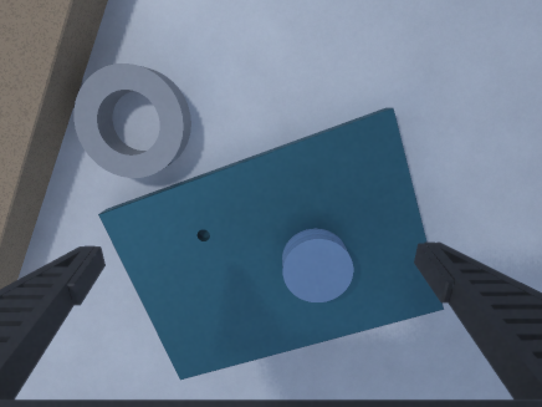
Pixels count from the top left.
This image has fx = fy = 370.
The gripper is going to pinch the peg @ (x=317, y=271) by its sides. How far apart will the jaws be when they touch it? approx. 36 mm
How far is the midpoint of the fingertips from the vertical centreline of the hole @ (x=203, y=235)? approx. 43 mm
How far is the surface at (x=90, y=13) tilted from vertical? approx. 0°
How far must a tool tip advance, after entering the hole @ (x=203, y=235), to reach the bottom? approx. 6 mm
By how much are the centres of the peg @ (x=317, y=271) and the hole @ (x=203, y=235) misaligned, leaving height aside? approx. 64 mm
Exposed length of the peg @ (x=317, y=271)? approx. 16 mm
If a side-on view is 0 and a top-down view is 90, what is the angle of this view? approx. 75°
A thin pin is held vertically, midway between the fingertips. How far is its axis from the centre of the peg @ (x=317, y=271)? approx. 49 mm
